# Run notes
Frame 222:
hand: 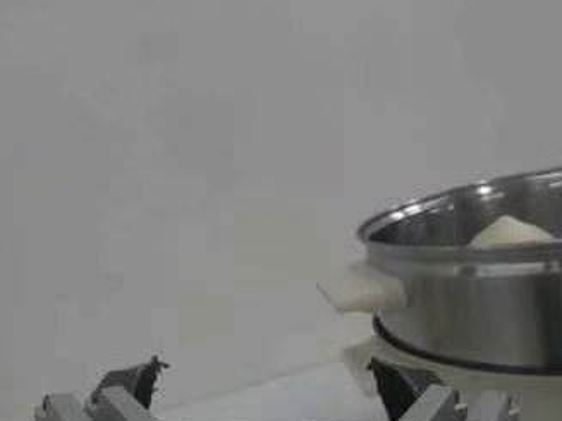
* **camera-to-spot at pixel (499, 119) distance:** 79.6 cm
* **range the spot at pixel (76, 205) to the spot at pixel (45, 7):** 22.6 cm
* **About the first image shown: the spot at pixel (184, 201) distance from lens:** 68.8 cm
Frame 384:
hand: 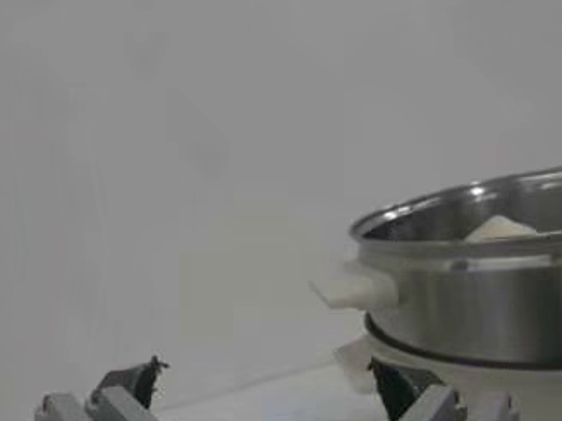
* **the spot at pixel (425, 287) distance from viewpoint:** 34.4 cm
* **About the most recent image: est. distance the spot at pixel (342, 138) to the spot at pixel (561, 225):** 29.2 cm
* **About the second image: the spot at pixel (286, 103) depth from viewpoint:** 71.9 cm
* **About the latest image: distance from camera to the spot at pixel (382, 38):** 75.2 cm
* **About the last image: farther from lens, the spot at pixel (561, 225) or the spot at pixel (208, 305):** The spot at pixel (208, 305)
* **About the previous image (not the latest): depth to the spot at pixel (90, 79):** 65.4 cm
